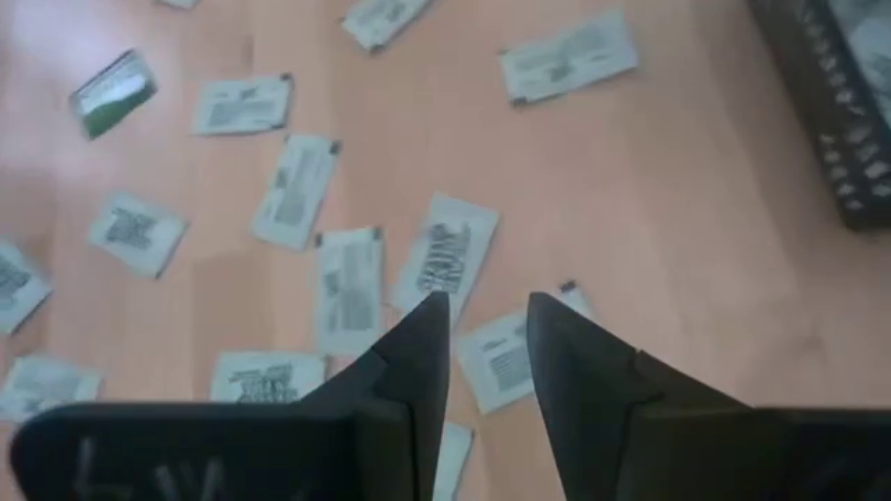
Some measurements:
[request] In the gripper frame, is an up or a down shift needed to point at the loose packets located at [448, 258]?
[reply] Down.
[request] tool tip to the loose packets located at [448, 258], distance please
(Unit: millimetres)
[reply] Approximately 109 mm.
